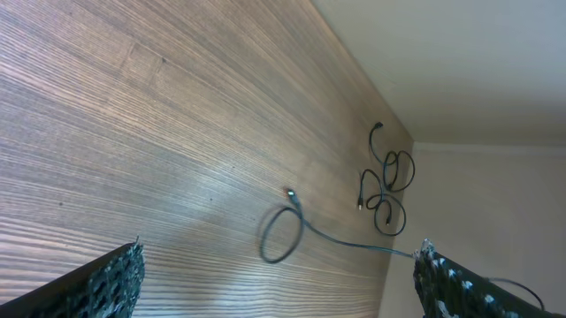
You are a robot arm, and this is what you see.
How much distance separates the camera from the spot at pixel (197, 135)?
About 406 mm

How long would a straight line from the spot at pixel (357, 36) to the spot at pixel (290, 221) be?
About 423 mm

From the camera, how far is the spot at pixel (275, 229)?
About 537 mm

Of the spot at pixel (108, 267) and the spot at pixel (290, 221), which sits deeper in the scene?
The spot at pixel (290, 221)

For the spot at pixel (357, 36) and the spot at pixel (210, 215), whose distance to the camera is larger?
The spot at pixel (357, 36)

